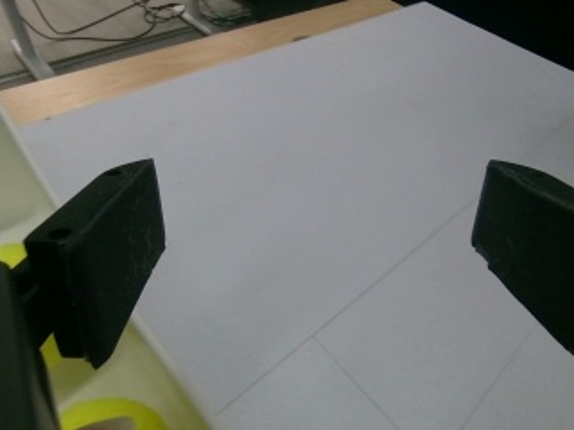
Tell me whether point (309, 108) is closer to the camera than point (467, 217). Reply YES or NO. NO
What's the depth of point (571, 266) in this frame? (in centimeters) about 7.0 centimeters
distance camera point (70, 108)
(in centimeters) about 40.2 centimeters
